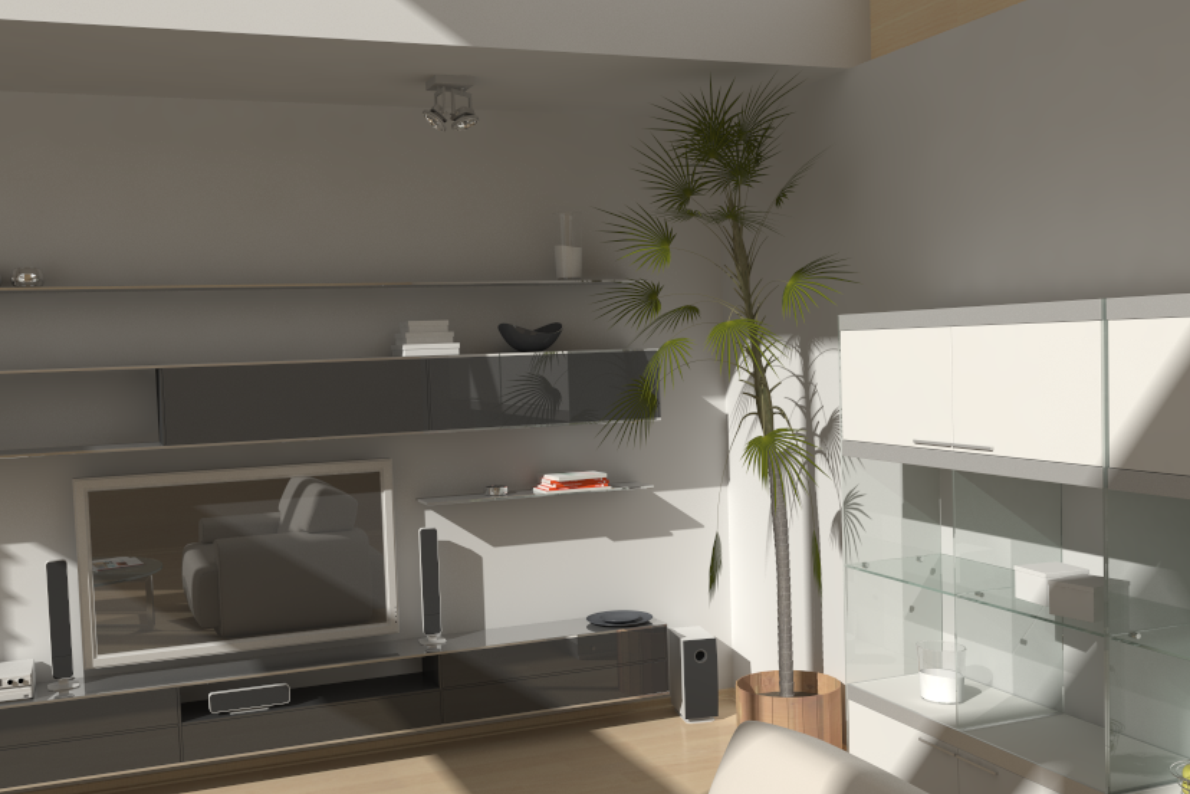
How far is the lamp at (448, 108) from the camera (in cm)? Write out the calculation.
Endpoints: (424, 114), (477, 115)
True size ≈ 20.1 cm
Size in pixels = √((477 - 424)² + (115 - 114)²) = 53 px
Focal length ≈ 1270 px
Depth = focal length · true size / size in pixels = 1270 · 20.1 / 53 = 481.6 cm
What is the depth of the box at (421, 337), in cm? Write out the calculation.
Endpoints: (396, 338), (454, 336)
True size ≈ 24.0 cm
Size in pixels = √((454 - 396)² + (338 - 336)²) = 58 px
Depth = focal length · true size / size in pixels = 1270 · 24.0 / 58 = 525.5 cm
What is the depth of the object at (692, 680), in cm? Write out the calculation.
Endpoints: (692, 626), (696, 722)
True size ≈ 43.3 cm
Size in pixels = √((696 - 692)² + (722 - 626)²) = 96 px
Depth = focal length · true size / size in pixels = 1270 · 43.3 / 96 = 572.8 cm
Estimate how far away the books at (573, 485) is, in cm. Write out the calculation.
Endpoints: (537, 486), (610, 485)
True size ≈ 31.7 cm
Size in pixels = √((610 - 537)² + (486 - 485)²) = 73 px
Depth = focal length · true size / size in pixels = 1270 · 31.7 / 73 = 551.5 cm
